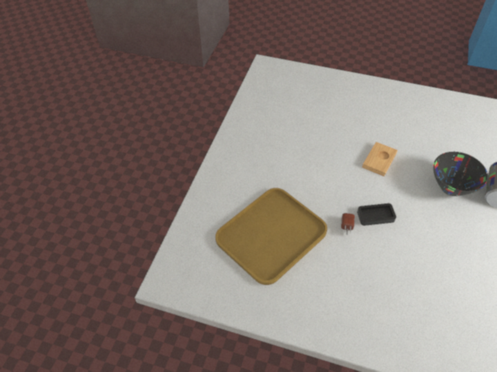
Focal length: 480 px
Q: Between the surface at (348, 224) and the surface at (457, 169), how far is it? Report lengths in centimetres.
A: 35.5
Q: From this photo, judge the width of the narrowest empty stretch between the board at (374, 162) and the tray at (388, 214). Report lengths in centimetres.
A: 10.1
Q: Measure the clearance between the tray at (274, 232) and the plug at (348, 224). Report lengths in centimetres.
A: 3.5
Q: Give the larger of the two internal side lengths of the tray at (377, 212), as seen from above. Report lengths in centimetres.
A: 7.6
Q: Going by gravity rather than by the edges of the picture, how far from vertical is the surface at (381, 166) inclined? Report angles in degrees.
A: 89
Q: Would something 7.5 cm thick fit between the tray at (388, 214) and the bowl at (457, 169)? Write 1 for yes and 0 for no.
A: 1
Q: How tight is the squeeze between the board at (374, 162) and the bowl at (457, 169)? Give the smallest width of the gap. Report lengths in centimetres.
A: 11.2
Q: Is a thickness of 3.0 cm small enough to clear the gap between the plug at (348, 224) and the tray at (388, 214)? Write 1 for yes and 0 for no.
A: 0
